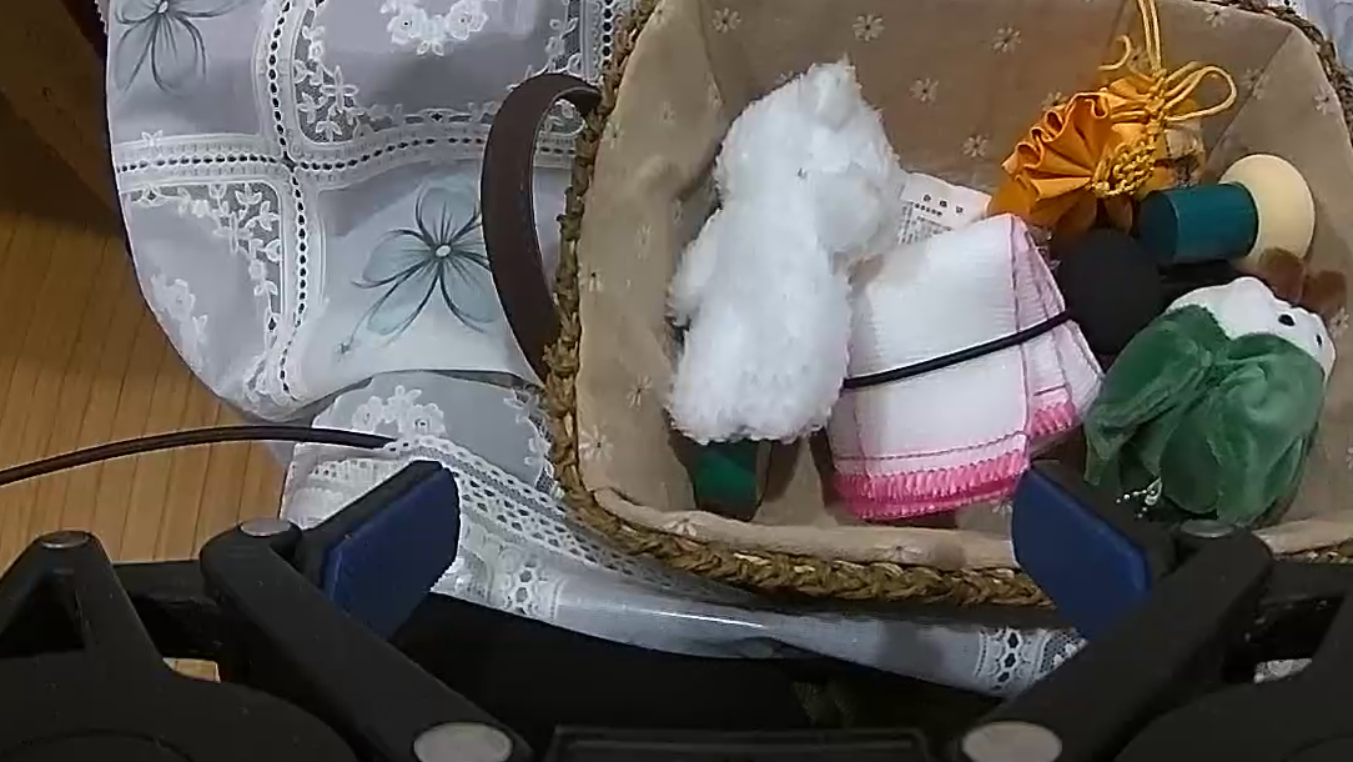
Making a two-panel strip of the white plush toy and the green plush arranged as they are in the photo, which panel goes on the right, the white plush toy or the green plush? The green plush
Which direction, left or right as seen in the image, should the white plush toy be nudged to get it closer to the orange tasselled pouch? Right
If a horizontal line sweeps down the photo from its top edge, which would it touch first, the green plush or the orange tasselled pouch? The orange tasselled pouch
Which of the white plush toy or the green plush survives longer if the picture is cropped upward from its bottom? The white plush toy
